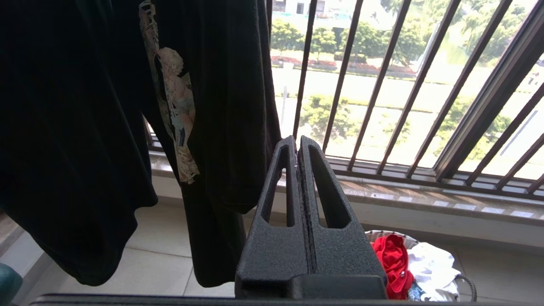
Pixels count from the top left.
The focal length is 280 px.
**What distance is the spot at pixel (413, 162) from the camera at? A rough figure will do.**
1.15 m

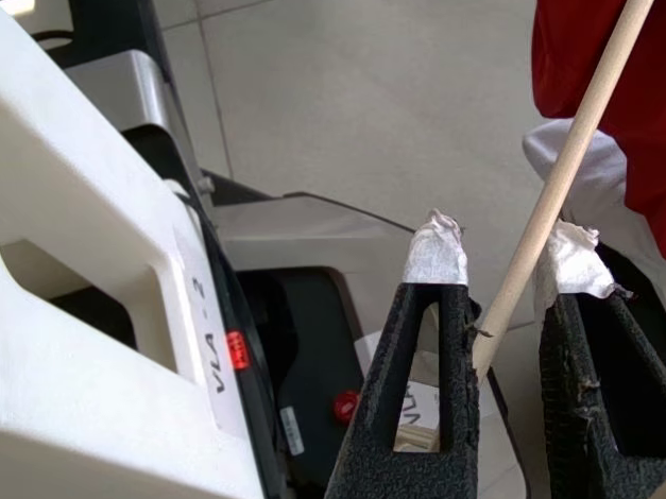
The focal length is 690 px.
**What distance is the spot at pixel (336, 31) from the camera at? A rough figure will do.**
1.07 m

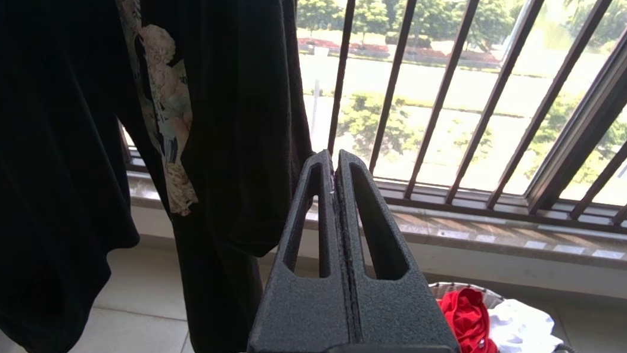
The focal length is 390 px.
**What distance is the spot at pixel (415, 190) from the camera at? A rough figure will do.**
1.24 m

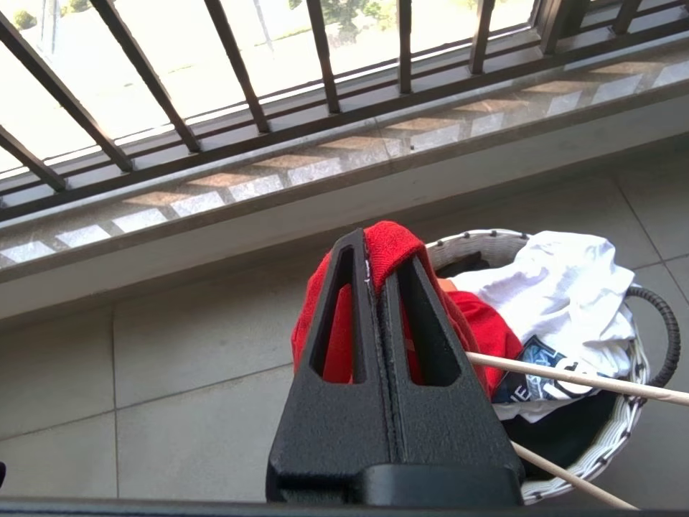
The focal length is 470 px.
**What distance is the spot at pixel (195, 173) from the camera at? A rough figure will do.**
0.86 m

